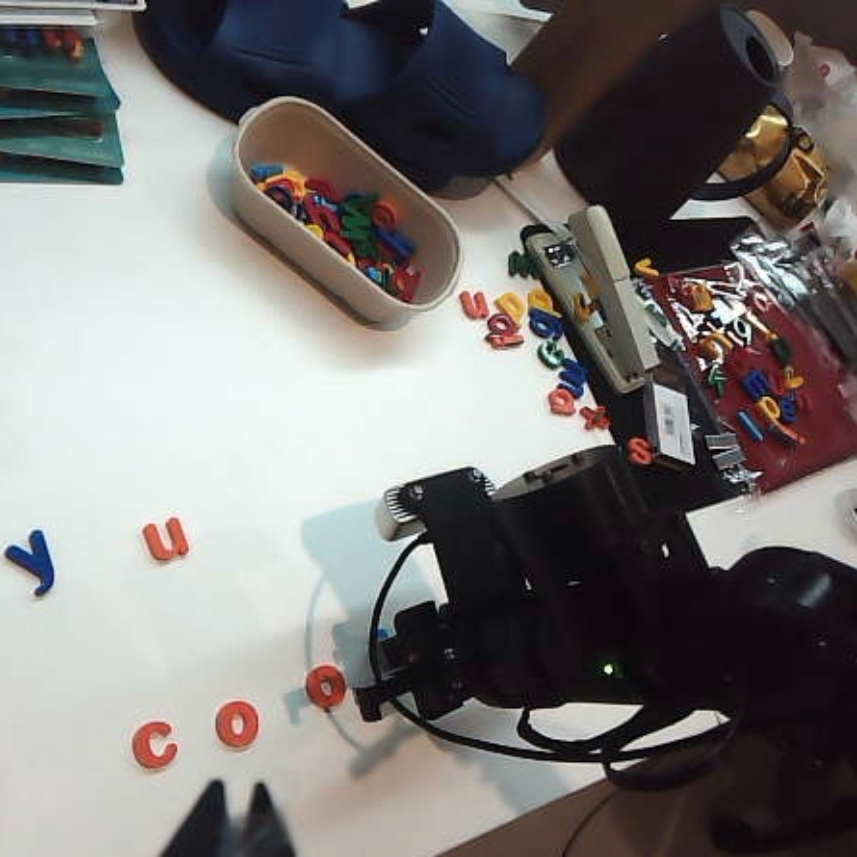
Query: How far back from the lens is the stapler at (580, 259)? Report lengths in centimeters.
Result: The stapler at (580, 259) sits about 76.3 cm away.
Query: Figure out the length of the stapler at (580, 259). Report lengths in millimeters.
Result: I'd guess 163 mm.
